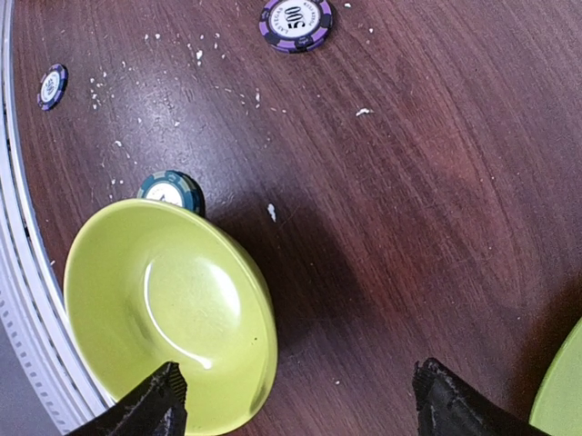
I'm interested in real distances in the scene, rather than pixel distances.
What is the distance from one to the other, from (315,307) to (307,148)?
0.08m

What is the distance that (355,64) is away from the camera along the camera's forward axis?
5.74 inches

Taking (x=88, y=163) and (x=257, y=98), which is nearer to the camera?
(x=257, y=98)

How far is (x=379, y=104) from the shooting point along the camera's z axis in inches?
5.71

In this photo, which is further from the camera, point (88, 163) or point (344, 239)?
point (88, 163)

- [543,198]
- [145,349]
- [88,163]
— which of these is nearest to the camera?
[543,198]

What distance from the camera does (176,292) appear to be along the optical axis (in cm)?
15.7

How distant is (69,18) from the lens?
0.18 metres

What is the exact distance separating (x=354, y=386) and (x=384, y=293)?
0.188 feet

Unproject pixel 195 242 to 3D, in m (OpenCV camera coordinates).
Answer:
(-0.048, 0.012, 0.142)

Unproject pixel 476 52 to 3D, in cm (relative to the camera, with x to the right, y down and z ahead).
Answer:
(10.0, -9.1, 13.4)

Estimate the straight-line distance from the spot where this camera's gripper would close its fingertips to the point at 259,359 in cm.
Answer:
4.9

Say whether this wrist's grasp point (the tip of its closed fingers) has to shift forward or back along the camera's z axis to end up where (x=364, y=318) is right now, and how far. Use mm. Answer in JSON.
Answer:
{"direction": "forward", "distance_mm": 58}

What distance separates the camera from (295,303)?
15.6 centimetres

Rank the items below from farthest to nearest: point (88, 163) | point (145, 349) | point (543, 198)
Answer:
point (88, 163) → point (145, 349) → point (543, 198)

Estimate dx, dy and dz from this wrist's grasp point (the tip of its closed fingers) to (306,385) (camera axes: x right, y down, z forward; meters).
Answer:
(0.005, 0.042, 0.065)

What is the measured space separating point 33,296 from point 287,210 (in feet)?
0.79

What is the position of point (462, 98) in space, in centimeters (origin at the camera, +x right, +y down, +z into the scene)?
(8.7, -6.1, 13.7)

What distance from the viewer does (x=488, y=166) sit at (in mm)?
136

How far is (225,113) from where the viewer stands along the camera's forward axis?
0.520 feet

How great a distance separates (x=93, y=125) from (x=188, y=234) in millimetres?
122

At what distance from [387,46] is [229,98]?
0.09 meters

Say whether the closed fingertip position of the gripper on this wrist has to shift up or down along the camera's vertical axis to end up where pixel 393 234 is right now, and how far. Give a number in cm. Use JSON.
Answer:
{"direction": "up", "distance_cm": 4.5}

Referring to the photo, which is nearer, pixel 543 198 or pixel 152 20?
pixel 543 198

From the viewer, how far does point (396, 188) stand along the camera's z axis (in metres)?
0.14

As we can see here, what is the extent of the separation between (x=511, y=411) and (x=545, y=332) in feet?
0.19

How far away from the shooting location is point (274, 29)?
14.6cm
